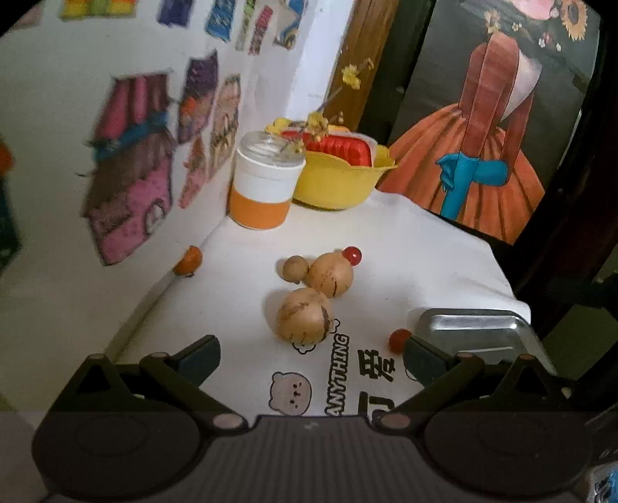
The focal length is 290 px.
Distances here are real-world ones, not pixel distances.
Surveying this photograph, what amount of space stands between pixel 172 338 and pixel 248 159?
197 mm

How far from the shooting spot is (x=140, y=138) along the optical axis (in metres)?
0.126

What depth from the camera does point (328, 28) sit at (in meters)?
0.396

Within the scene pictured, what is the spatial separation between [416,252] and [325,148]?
8.22 inches

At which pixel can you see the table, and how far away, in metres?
[405, 248], 0.420 metres

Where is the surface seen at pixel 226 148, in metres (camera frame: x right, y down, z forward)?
(-0.087, -0.124, 0.266)

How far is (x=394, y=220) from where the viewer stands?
19.09 inches

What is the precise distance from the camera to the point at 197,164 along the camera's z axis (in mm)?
207

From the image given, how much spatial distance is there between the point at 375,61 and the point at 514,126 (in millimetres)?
514

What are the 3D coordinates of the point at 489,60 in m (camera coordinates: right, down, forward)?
(0.487, -0.568, 0.510)

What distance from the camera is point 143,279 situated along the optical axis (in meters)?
0.178

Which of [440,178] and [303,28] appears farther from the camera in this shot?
[440,178]

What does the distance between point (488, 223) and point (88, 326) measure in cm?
101.8

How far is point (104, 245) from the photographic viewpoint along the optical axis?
0.430ft

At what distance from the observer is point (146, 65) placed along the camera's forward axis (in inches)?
3.91

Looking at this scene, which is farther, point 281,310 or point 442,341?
point 442,341

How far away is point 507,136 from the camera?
635mm

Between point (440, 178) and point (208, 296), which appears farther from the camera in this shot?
point (440, 178)
